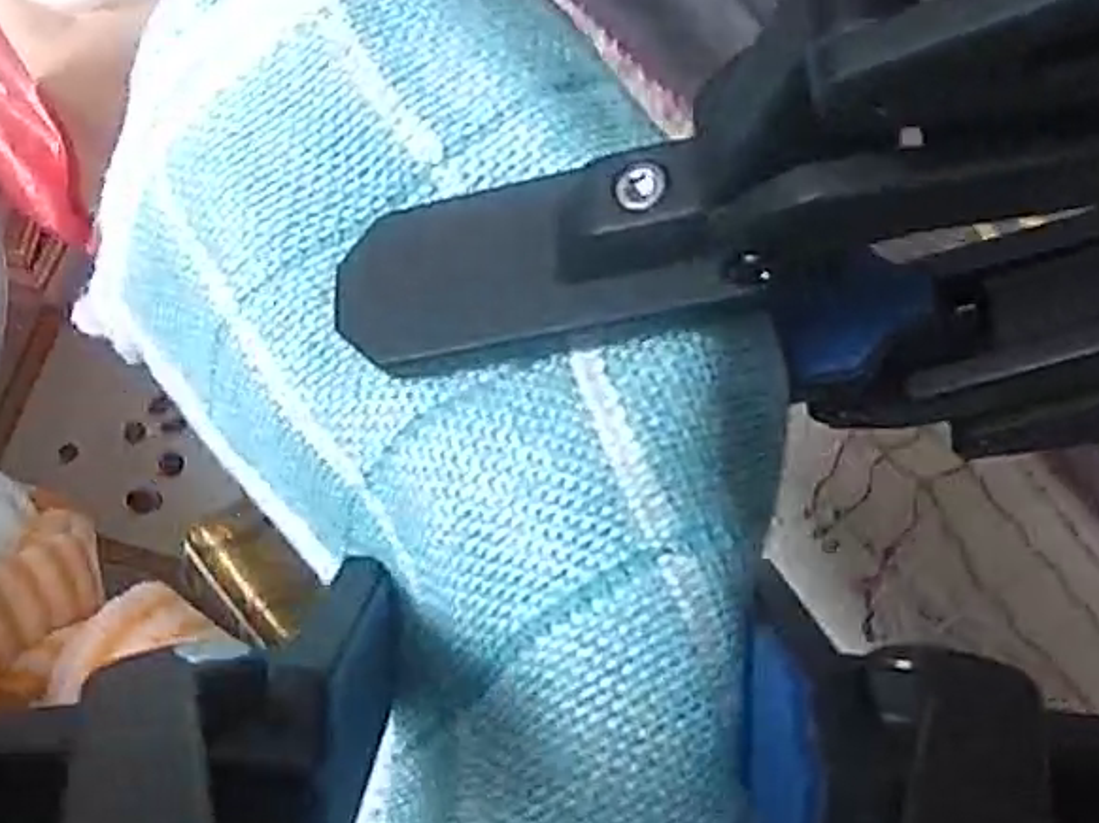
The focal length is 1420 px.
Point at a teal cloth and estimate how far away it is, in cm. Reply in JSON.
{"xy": [567, 520], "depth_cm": 14.1}
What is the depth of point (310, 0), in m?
0.165
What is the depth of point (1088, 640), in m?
0.276
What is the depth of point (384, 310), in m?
0.152
